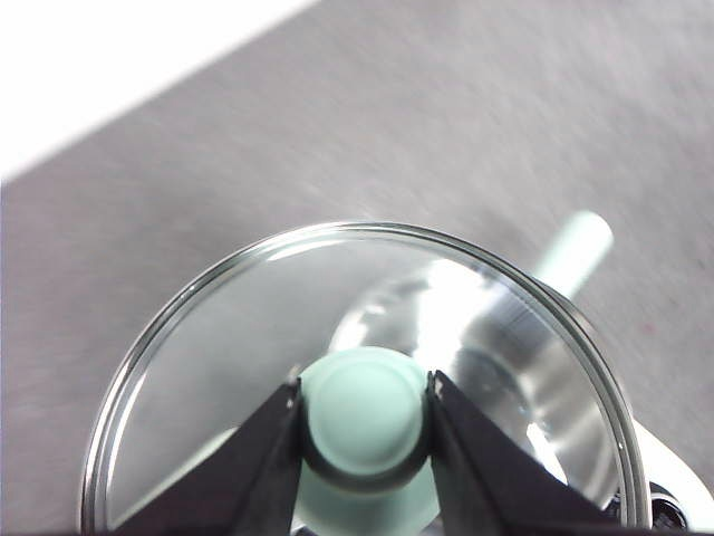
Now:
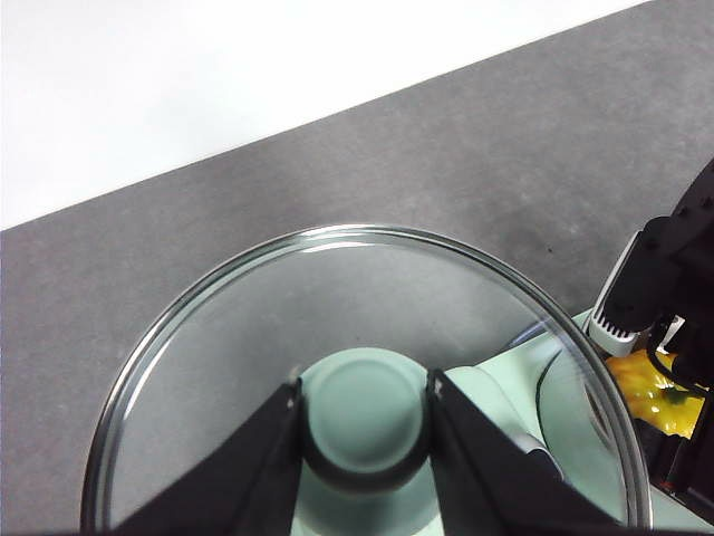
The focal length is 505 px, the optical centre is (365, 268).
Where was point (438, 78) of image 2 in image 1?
[200, 71]
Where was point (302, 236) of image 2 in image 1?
moved
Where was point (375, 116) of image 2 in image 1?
[130, 130]
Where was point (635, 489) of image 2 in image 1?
moved
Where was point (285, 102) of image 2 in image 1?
[2, 138]
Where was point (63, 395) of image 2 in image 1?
out of view
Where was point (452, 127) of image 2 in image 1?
[222, 126]
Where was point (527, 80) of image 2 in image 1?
[299, 56]
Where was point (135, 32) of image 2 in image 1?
out of view
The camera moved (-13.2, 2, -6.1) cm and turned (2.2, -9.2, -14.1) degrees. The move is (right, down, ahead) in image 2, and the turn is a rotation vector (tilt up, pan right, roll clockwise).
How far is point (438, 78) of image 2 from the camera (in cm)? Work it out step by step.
In image 1: (200, 71)
Lens distortion: small
Without the rotation = (200, 71) rotated by (-2.2, 9.2, 14.1) degrees = (334, 76)
Parallax in x = 334 − 438 = -104 px
Pixels from centre = 334 − 365 = -31 px
Depth = (focal length × move right − pixels from centre × move ahead) / parallax = (505 × (-13.2) − (-31) × (-6.1)) / (-104) = (-6666 − 189.1) / (-104) = -6855.1 / (-104) = 65.9 cm
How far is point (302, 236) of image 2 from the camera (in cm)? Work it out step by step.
In image 1: it moved, so can't triangulate
Depth by eye ≈ 18.1 cm
